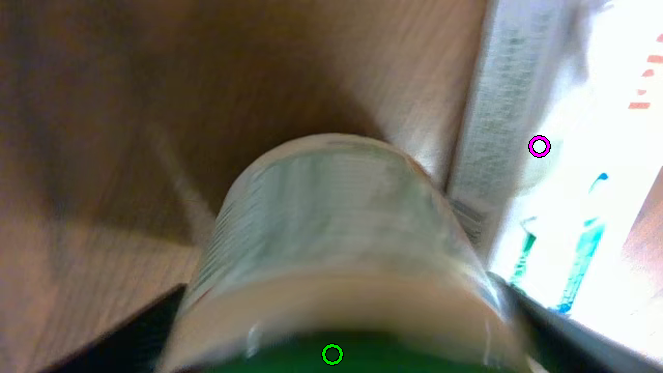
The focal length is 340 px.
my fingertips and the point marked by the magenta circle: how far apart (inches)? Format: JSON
{"result_in": 3}
